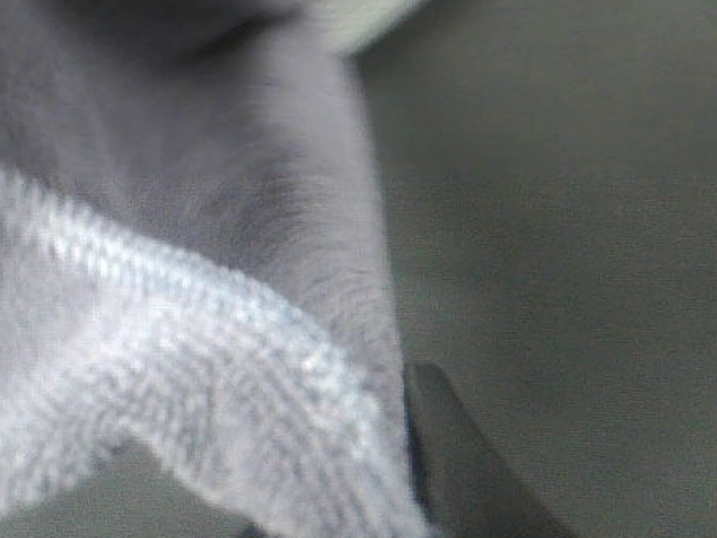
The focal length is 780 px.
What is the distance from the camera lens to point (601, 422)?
1.485ft

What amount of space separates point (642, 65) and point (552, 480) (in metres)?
0.274

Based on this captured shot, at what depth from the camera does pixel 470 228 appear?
1.668 feet

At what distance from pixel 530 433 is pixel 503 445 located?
17 mm

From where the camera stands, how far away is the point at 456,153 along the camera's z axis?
1.735 ft

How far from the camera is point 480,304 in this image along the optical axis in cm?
49.1

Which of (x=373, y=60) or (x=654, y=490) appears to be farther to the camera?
(x=373, y=60)

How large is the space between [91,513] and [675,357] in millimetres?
362

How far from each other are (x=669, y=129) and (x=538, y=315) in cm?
15.0

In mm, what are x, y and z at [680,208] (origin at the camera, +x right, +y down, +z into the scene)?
(201, -38, 484)

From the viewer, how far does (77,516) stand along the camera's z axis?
0.503 metres

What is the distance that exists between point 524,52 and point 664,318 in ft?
0.679

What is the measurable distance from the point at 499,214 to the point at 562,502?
0.178 metres

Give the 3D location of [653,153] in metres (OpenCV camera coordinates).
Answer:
(0.190, -0.074, 0.498)

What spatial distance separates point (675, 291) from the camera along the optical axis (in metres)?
0.468

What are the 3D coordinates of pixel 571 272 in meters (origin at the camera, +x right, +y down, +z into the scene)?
(0.132, 0.002, 0.484)

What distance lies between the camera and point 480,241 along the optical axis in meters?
0.504

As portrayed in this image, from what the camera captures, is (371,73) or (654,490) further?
(371,73)

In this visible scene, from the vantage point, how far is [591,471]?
1.462ft

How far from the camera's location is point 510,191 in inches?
20.12
